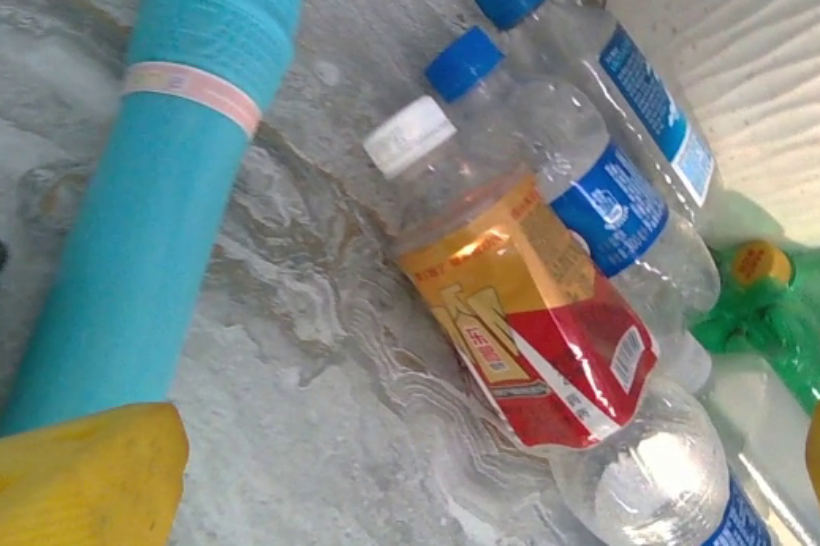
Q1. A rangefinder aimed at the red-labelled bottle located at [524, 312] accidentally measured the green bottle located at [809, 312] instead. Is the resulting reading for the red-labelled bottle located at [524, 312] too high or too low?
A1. too high

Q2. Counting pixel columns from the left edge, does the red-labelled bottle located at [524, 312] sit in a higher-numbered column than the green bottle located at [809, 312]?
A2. no

